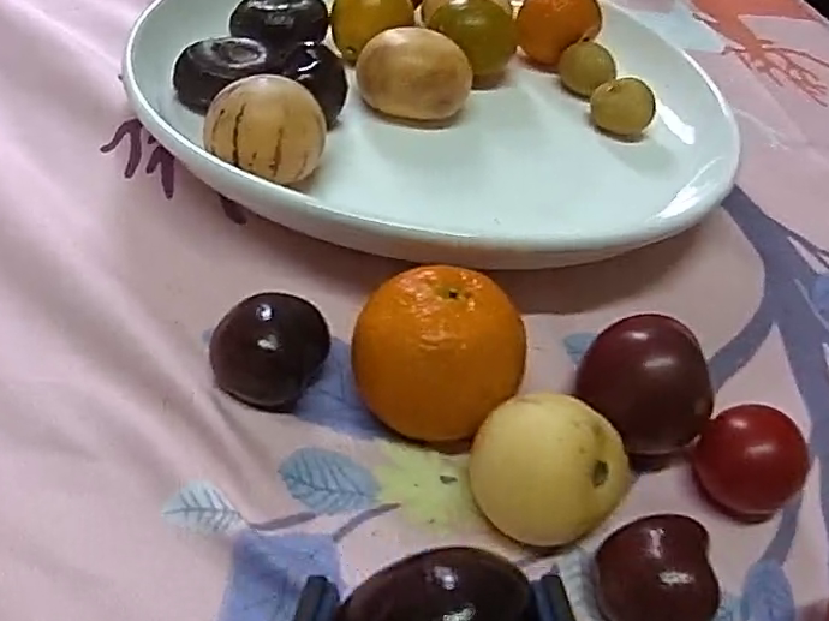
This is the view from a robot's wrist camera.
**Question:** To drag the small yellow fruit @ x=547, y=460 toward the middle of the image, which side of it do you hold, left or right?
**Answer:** Left

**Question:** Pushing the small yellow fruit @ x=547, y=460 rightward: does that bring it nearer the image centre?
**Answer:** No

